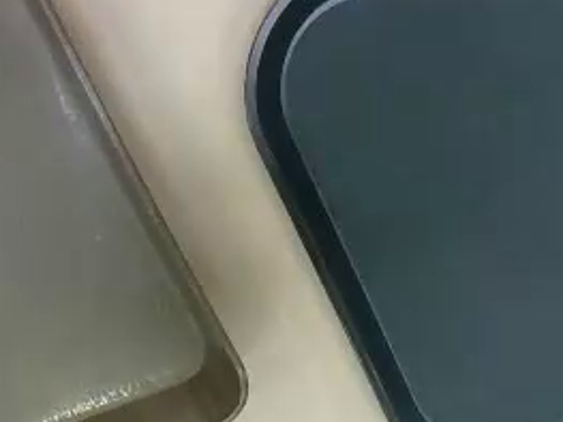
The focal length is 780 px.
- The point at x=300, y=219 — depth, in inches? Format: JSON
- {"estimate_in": 13.4}
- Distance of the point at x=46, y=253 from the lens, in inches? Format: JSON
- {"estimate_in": 13.9}
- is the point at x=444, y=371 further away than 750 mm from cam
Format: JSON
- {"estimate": false}
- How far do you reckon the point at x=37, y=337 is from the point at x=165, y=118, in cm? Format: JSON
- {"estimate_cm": 12.9}
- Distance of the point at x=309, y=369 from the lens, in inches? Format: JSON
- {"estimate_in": 14.7}
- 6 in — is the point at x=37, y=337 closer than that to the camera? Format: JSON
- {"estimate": false}
